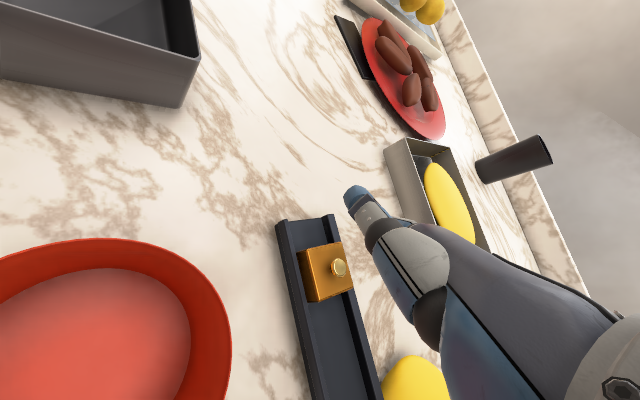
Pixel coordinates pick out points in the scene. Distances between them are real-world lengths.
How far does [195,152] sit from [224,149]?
0.03 metres

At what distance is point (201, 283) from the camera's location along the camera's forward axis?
17.9 cm

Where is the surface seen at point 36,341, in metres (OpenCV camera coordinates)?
(-0.180, 0.090, 0.163)

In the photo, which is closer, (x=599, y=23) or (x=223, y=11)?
(x=223, y=11)

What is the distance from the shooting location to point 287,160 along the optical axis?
1.147 ft

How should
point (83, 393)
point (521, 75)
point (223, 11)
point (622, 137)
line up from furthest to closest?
point (521, 75) → point (622, 137) → point (223, 11) → point (83, 393)

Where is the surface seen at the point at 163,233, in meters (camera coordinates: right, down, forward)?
(-0.139, 0.030, 0.229)

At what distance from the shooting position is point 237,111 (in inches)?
12.74

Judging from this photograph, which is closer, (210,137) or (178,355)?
(178,355)

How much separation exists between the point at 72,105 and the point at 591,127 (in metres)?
1.98

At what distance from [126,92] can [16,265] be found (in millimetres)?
166

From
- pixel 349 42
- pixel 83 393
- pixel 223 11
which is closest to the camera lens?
pixel 83 393

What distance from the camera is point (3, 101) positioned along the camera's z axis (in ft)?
0.63

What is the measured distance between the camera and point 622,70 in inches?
48.98

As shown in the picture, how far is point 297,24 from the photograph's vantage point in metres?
0.47

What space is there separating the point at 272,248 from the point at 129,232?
133 millimetres

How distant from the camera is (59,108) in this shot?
8.31 inches

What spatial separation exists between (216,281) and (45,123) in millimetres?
186

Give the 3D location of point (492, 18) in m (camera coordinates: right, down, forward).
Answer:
(1.088, -1.145, 1.624)

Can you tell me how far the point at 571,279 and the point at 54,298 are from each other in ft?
4.23

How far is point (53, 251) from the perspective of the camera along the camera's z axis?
139mm

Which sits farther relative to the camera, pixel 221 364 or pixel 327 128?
pixel 327 128

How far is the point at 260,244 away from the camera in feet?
0.93
